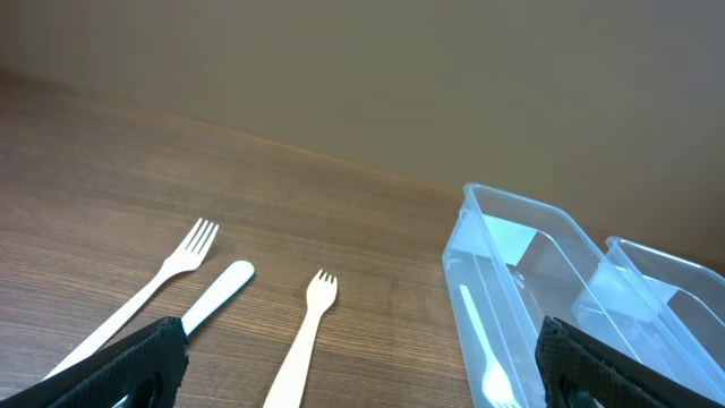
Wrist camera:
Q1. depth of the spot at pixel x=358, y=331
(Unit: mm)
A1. Roughly 320 millimetres.

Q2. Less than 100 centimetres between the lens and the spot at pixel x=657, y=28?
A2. Yes

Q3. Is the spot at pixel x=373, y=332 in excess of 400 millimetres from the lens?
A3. No

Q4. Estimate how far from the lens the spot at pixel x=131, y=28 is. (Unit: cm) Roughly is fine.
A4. Around 53 centimetres.

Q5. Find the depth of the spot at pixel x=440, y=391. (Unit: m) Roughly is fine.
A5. About 0.29 metres from the camera.

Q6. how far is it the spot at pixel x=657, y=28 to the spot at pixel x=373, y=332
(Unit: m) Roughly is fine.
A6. I get 0.58 metres.

